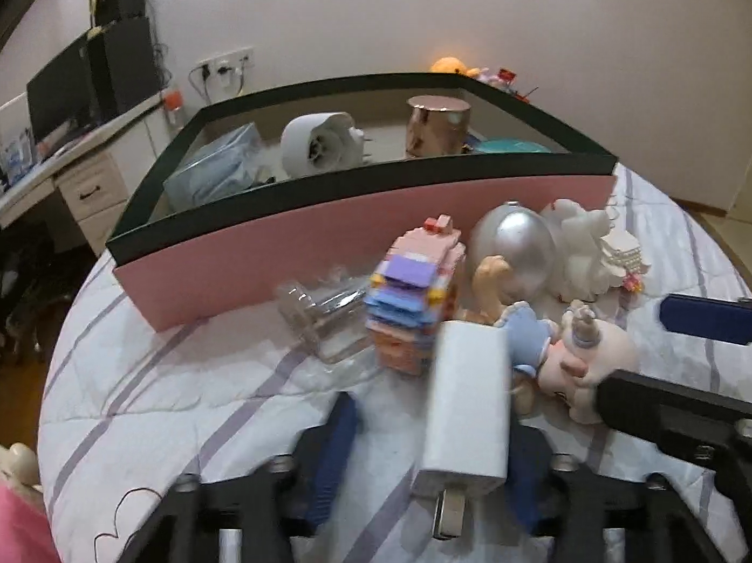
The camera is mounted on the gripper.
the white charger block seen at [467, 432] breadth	0.9 in
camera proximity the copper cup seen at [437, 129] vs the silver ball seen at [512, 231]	the silver ball
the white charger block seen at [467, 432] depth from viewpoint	3.2 in
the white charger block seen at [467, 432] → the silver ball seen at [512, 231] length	3.6 in
